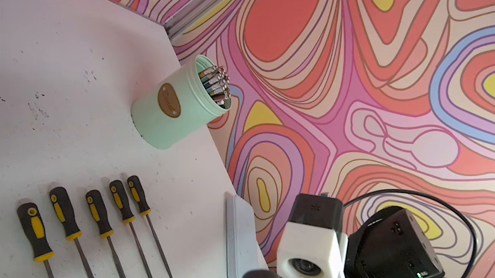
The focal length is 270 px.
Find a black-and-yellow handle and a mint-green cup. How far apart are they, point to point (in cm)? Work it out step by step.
Black-and-yellow handle: at (29, 216), depth ≈ 29.6 cm
Mint-green cup: at (174, 110), depth ≈ 47.6 cm
Gap across the image ≈ 17.5 cm
Depth gap = 47.6 − 29.6 = 18.0 cm
Distance = √(gap across the image² + depth gap²) = √(17.5² + 18.0²) = 25.1 cm
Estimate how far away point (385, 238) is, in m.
0.244
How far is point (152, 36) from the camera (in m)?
0.672
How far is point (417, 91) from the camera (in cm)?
62.5
